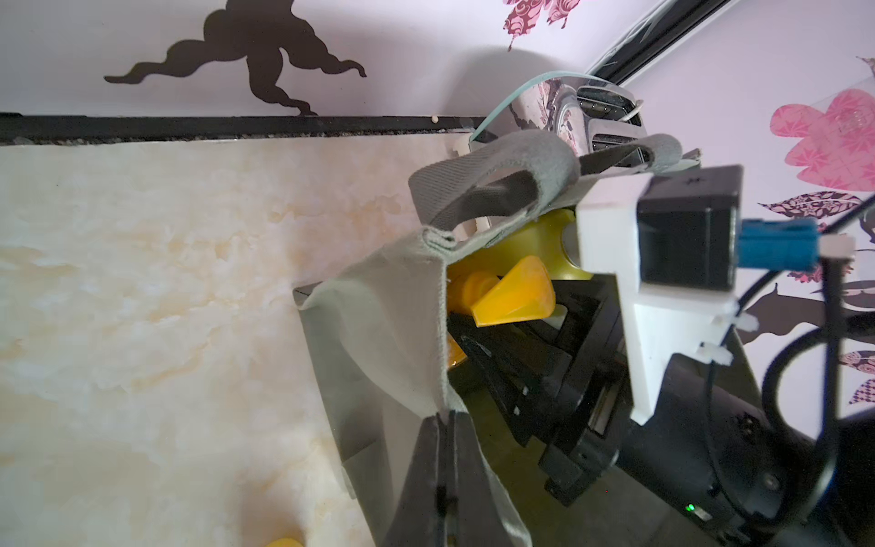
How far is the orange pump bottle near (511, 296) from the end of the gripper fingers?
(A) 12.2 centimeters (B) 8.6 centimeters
(B) 8.6 centimeters
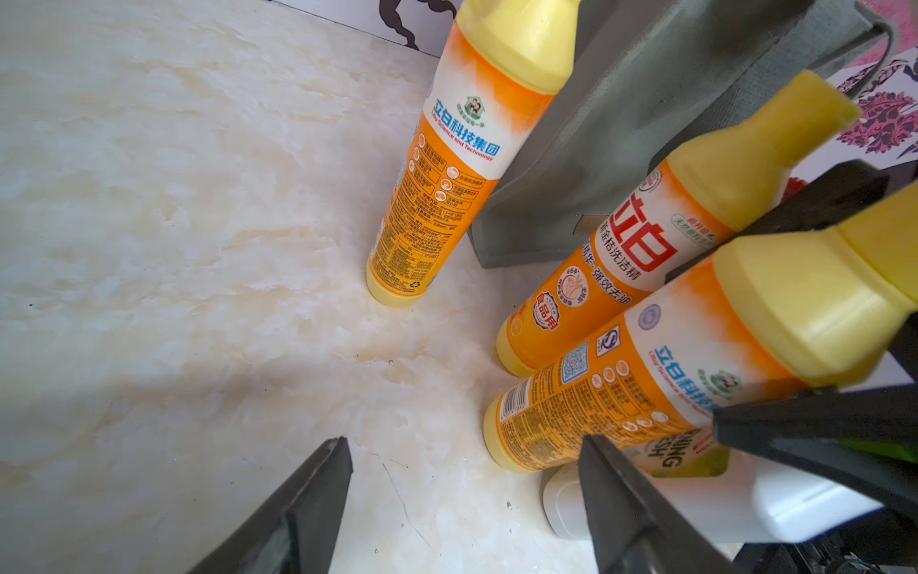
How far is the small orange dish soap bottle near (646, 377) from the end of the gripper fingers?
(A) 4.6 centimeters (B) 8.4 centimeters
(B) 8.4 centimeters
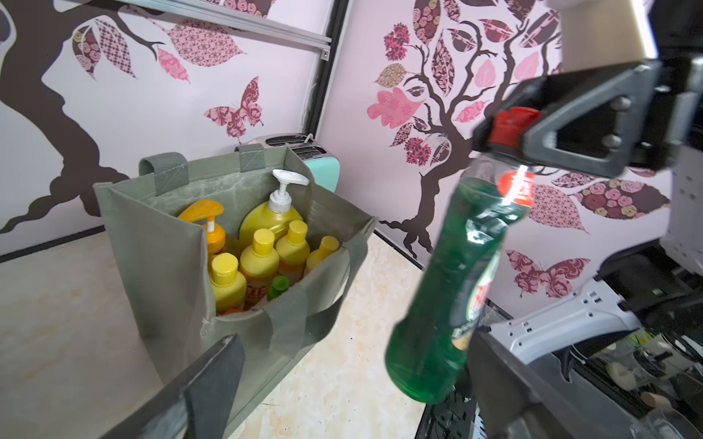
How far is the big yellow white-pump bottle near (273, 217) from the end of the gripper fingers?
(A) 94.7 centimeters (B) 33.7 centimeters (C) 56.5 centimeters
(B) 33.7 centimeters
